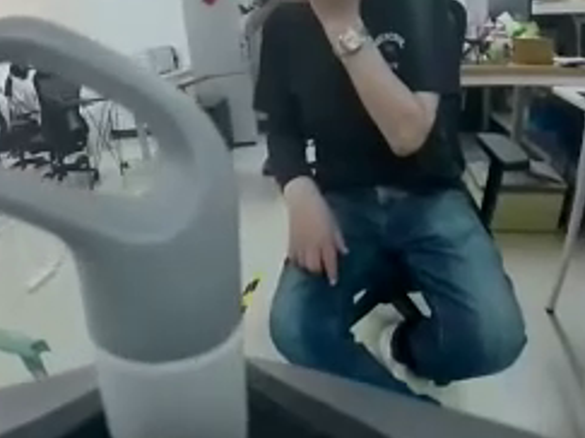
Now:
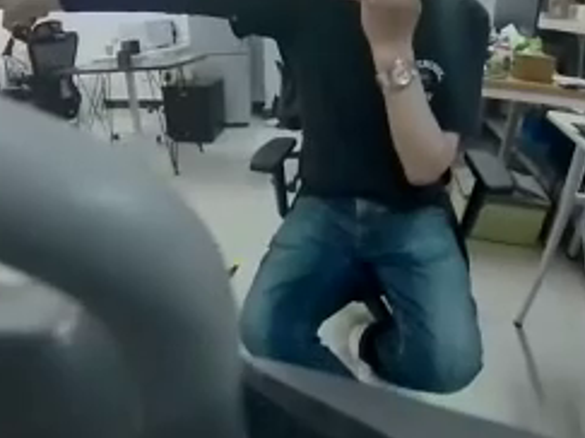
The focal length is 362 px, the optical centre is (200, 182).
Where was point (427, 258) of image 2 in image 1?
[456, 238]
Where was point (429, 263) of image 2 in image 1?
[459, 242]
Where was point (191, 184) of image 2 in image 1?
hidden
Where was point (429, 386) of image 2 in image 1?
[473, 367]
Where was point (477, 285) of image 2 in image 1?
[509, 264]
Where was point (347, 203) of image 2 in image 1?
[368, 192]
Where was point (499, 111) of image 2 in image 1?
[505, 103]
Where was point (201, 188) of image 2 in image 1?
hidden
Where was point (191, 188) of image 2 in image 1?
hidden
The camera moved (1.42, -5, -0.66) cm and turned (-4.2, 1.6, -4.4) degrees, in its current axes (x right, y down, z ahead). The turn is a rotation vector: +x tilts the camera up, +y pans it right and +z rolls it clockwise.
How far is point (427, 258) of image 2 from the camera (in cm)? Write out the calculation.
Same point in image 1: (456, 238)
Lens distortion: too large to triangulate
Depth ≈ 64.2 cm
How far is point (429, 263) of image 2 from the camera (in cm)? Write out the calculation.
Same point in image 1: (459, 242)
Lens distortion: too large to triangulate
Depth ≈ 63.3 cm
